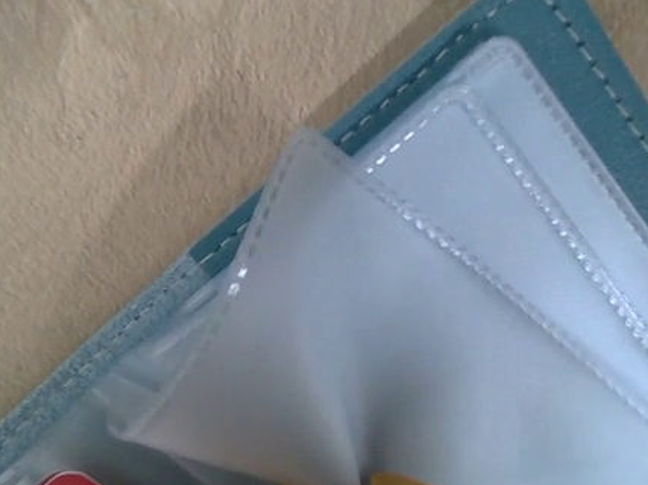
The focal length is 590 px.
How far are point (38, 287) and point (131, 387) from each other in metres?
0.019

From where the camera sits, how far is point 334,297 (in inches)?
3.04

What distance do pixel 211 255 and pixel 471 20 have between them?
0.045m

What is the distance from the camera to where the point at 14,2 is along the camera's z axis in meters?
0.073

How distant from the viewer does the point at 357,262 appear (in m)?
0.077

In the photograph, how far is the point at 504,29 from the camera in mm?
74

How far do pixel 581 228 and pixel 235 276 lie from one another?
0.047 meters

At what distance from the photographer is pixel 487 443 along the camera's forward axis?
8.5cm

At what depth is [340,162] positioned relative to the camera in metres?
0.075

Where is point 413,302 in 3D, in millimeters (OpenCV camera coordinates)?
(12, 8, 80)

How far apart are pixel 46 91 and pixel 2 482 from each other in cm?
5.4

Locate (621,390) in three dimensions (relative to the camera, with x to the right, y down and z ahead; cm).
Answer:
(4.4, 2.2, 8.5)

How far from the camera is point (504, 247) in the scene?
8.0 cm

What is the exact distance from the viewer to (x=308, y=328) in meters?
0.077

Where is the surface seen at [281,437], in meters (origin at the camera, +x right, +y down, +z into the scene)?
(-0.006, 0.027, 0.079)

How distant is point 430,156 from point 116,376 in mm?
52

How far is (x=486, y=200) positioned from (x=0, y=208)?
64 millimetres

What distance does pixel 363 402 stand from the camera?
0.264ft
